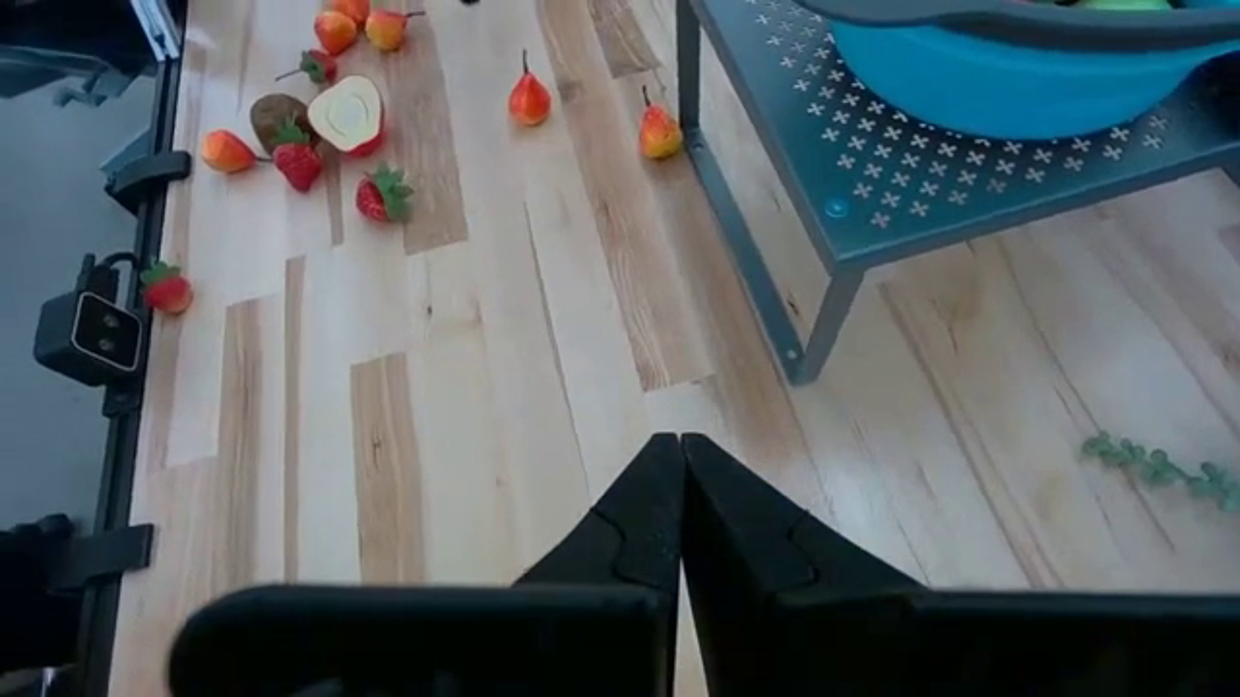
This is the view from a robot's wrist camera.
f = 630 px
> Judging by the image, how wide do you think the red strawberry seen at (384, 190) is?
About 33 millimeters across.
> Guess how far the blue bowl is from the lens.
It's 216 millimeters away.
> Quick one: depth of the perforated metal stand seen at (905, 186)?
It's roughly 250 millimeters from the lens.
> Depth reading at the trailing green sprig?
Its depth is about 307 millimeters.
